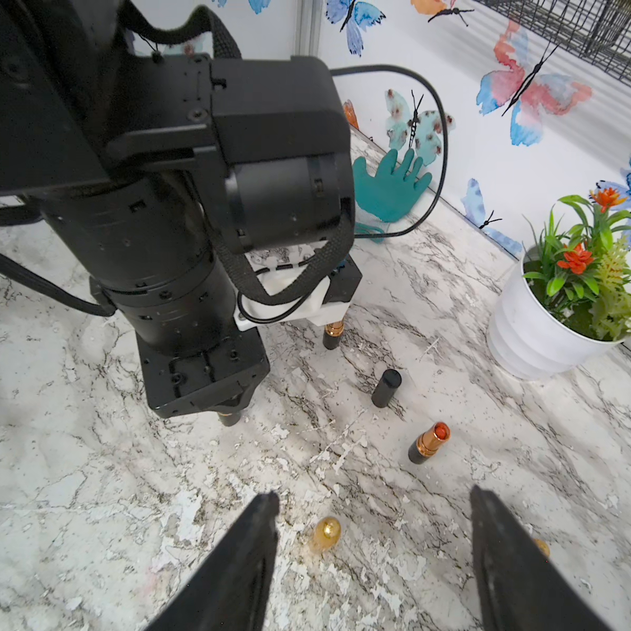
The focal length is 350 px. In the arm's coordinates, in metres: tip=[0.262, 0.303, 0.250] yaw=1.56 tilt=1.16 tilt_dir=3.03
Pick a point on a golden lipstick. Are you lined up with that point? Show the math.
Golden lipstick: at (327, 535)
Going straight down, the gripper lands at: (296, 582)
Offset right in the picture ~ 0.012 m
Offset up in the picture ~ 0.021 m
Picture right, in the arm's axes = (cos(yaw), sin(yaw)) = (cos(1.56), sin(1.56)) = (0.011, 1.000)
Picture up, in the arm's axes = (-sin(yaw), cos(yaw)) = (-1.000, 0.011)
Move = offset right * picture right + offset up * picture up = 0.012 * (0.011, 1.000) + 0.021 * (-1.000, 0.011) = (-0.021, 0.012) m
New position = tip + move = (0.262, 0.303) + (-0.021, 0.012) = (0.241, 0.315) m
Distance to move = sqrt((-0.021)**2 + 0.012**2) = 0.024 m
Lined up (within 0.02 m)? 0.024 >= 0.02, so no
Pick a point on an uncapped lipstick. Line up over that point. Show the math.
Uncapped lipstick: at (429, 443)
Going straight down, the gripper lands at: (296, 582)
Offset right in the picture ~ 0.098 m
Offset up in the picture ~ 0.092 m
Picture right, in the arm's axes = (cos(yaw), sin(yaw)) = (cos(1.56), sin(1.56)) = (0.011, 1.000)
Picture up, in the arm's axes = (-sin(yaw), cos(yaw)) = (-1.000, 0.011)
Move = offset right * picture right + offset up * picture up = 0.098 * (0.011, 1.000) + 0.092 * (-1.000, 0.011) = (-0.091, 0.099) m
New position = tip + move = (0.262, 0.303) + (-0.091, 0.099) = (0.171, 0.402) m
Distance to move = sqrt((-0.091)**2 + 0.099**2) = 0.134 m
Lined up before the move (within 0.02 m)? 0.134 >= 0.02, so no
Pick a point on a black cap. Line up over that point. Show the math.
Black cap: at (386, 388)
Going straight down, the gripper lands at: (296, 582)
Offset right in the picture ~ 0.064 m
Offset up in the picture ~ 0.143 m
Picture right, in the arm's axes = (cos(yaw), sin(yaw)) = (cos(1.56), sin(1.56)) = (0.011, 1.000)
Picture up, in the arm's axes = (-sin(yaw), cos(yaw)) = (-1.000, 0.011)
Move = offset right * picture right + offset up * picture up = 0.064 * (0.011, 1.000) + 0.143 * (-1.000, 0.011) = (-0.142, 0.066) m
New position = tip + move = (0.262, 0.303) + (-0.142, 0.066) = (0.120, 0.369) m
Distance to move = sqrt((-0.142)**2 + 0.066**2) = 0.157 m
Lined up before the move (within 0.02 m)? 0.157 >= 0.02, so no
